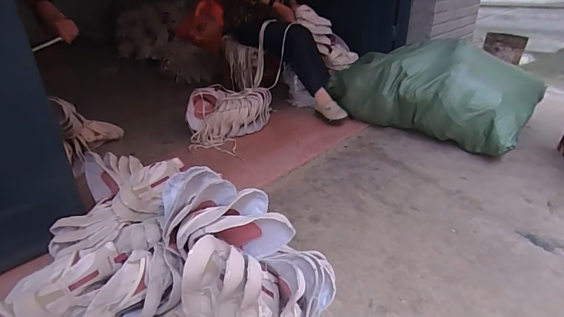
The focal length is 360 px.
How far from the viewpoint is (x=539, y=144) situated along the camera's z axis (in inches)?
66.00

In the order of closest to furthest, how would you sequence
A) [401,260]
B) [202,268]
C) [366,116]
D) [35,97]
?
1. [202,268]
2. [35,97]
3. [401,260]
4. [366,116]

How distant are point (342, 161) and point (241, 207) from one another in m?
0.892

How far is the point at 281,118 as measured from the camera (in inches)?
76.38

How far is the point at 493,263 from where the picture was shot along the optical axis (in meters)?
1.013

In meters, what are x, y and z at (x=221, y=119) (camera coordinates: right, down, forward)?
(-0.287, -0.185, 1.684)

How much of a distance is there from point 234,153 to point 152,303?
955 millimetres

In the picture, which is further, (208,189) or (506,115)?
(506,115)

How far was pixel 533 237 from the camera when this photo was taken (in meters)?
1.110

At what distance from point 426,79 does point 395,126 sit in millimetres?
294

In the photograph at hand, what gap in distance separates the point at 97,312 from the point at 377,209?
0.888 m

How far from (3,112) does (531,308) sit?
53.90 inches

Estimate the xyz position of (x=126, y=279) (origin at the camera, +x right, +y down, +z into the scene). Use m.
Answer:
(-0.294, 0.230, 0.677)

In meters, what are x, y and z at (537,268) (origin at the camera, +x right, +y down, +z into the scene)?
(0.714, 0.307, 0.998)

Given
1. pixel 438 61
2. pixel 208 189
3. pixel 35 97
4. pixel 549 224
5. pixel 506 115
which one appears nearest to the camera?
pixel 208 189

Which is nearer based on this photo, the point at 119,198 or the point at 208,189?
the point at 208,189

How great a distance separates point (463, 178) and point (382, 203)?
0.403 meters

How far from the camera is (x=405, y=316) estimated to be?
855 mm

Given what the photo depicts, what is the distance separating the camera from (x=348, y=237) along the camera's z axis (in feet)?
3.612

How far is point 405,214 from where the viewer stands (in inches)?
47.44

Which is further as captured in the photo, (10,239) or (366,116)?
(366,116)

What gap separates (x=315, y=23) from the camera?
1.914m

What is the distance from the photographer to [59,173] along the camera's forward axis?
955 mm
